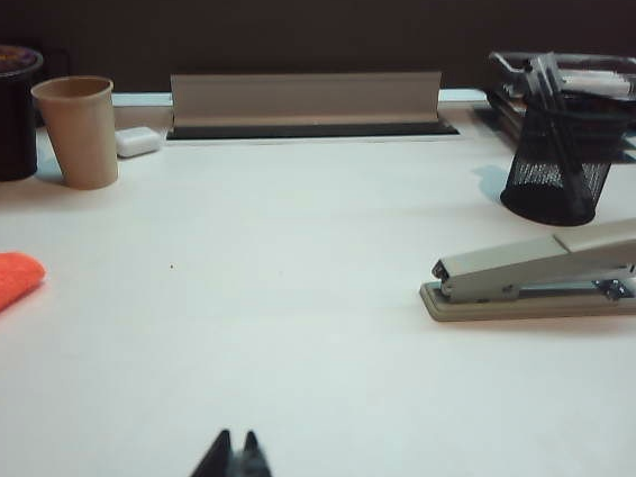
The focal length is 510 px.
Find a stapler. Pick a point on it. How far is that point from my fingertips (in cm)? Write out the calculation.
Where the fingertips would meet: pixel (236, 450), depth ~ 9.5 cm
Stapler: pixel (574, 272), depth ~ 33.9 cm
Ahead = object depth - fingertip depth = 33.9 - 9.5 = 24.4 cm
Right of the fingertips ~ 20.0 cm
Down from the fingertips ~ -2.0 cm
Straight-line distance = sqrt(ahead**2 + right**2 + down**2) = sqrt(24.4**2 + 20.0**2 + (-2.0)**2) = 31.6 cm
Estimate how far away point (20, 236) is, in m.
0.435
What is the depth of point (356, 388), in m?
0.298
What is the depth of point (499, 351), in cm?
32.5
